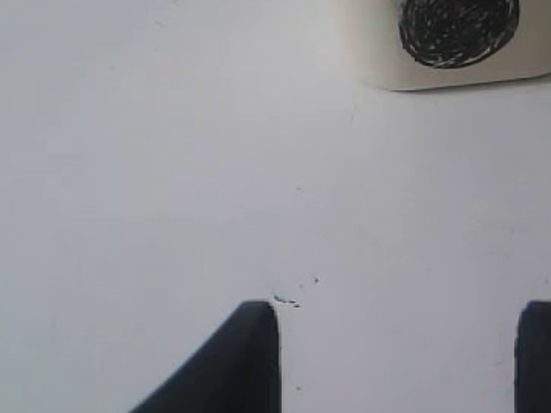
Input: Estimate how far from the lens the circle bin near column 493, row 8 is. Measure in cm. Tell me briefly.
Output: Close to 40.7 centimetres.
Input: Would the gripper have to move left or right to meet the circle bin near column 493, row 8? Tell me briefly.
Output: right
